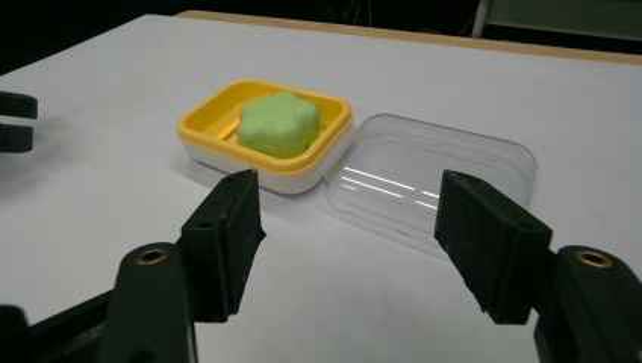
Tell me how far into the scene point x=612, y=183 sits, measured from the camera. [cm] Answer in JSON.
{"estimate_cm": 22.5}
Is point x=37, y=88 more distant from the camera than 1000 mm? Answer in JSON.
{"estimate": false}
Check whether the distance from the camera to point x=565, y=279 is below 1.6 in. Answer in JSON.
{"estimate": false}
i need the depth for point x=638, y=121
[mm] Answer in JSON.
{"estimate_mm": 270}
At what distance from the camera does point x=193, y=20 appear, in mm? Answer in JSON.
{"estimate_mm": 563}
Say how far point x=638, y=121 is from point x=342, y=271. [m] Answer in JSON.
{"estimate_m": 0.278}
